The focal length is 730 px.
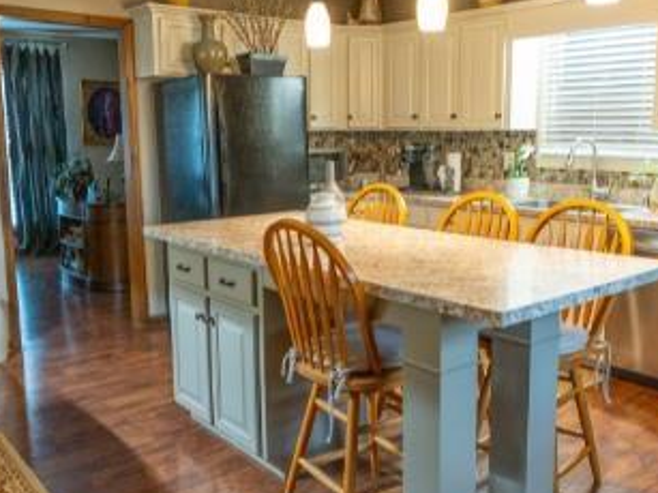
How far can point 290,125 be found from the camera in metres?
4.66

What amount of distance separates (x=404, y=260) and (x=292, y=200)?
249 centimetres

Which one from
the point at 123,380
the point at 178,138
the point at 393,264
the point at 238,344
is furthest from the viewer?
the point at 178,138

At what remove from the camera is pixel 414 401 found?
196 centimetres

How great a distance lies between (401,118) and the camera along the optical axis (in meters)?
5.28

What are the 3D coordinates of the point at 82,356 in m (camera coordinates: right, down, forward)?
(-1.38, 0.63, 4.37)

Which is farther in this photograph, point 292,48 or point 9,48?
point 9,48

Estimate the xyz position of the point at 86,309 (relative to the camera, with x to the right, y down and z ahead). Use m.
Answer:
(-1.71, 0.46, 5.52)

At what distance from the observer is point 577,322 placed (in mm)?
2479

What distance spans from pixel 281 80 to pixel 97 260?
7.89 ft

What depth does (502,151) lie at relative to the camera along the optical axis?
16.0 feet

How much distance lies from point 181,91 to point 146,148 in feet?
1.93

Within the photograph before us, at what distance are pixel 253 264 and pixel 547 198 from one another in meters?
2.57

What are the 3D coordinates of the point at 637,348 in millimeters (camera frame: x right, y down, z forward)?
(1554, 513, 3537)

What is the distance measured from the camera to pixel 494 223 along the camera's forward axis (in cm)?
311

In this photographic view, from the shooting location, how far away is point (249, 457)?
290 centimetres

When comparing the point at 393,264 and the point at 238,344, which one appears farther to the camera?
the point at 238,344

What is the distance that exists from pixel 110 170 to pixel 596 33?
3933mm

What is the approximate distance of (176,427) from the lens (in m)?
3.25

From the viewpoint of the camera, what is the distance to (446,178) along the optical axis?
503cm

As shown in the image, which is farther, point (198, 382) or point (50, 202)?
point (50, 202)

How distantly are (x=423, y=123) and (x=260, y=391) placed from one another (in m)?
2.89

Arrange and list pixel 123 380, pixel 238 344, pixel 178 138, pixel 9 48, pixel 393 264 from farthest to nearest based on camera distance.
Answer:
pixel 9 48 > pixel 178 138 > pixel 123 380 > pixel 238 344 > pixel 393 264
